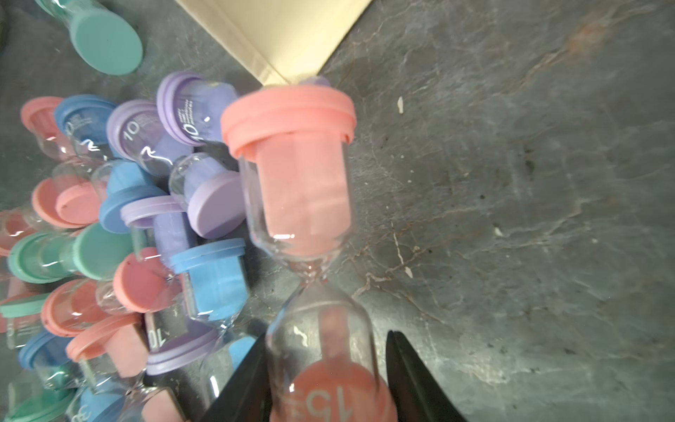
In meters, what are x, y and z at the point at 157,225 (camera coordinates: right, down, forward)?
(-0.119, 0.010, 0.162)

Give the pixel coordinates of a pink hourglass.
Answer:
(299, 175)

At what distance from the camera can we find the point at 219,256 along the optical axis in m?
0.143

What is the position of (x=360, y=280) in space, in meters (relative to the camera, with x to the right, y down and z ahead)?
(0.018, 0.039, 0.143)

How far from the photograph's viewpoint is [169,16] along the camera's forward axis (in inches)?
7.92

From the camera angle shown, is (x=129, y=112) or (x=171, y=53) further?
(x=171, y=53)

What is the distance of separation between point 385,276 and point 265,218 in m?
0.086

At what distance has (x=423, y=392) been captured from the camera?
0.059 metres

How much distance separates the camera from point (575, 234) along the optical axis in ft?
0.361

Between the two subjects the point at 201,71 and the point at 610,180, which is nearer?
the point at 610,180

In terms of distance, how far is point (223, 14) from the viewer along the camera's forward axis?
11.5cm

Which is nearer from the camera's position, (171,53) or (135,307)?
(135,307)

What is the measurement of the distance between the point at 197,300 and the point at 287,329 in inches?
3.87

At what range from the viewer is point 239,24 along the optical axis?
123mm

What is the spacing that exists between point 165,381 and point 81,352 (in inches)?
2.48

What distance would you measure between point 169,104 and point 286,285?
0.129m

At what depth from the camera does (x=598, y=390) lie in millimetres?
107

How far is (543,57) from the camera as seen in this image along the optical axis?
4.54 inches
